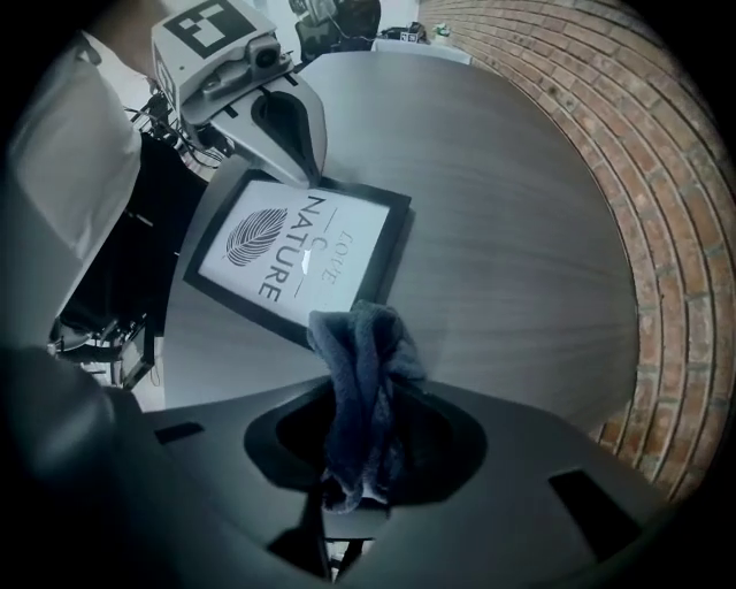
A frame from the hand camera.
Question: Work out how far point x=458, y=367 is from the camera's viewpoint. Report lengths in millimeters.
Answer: 130 mm.

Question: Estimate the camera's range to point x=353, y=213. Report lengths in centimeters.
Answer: 15.7 cm.

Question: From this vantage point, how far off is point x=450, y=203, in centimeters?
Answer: 16.3 cm.

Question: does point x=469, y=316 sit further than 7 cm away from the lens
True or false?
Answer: True.

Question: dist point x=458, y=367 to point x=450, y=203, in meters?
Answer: 0.162 m.

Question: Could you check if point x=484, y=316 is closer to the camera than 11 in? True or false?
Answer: True.

